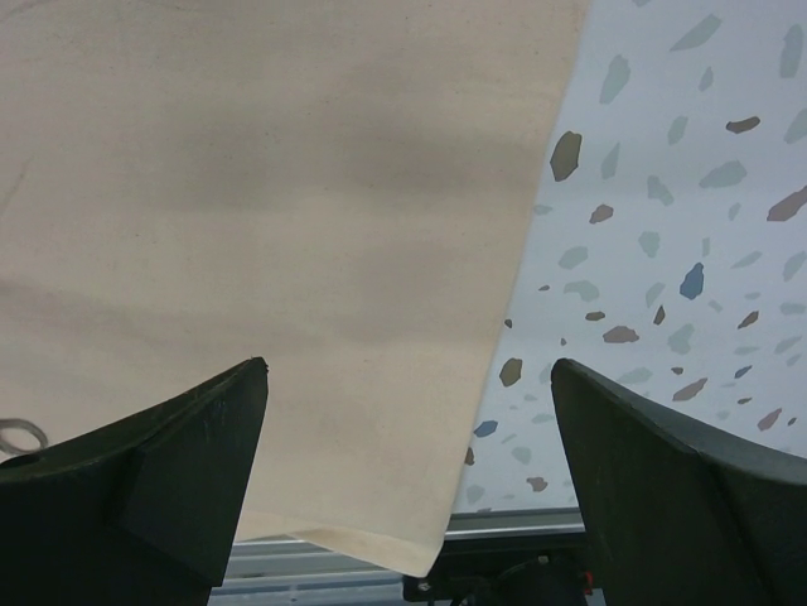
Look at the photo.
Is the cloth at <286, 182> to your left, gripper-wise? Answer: Yes
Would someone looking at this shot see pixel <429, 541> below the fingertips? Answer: Yes
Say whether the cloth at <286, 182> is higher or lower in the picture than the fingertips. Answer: Higher
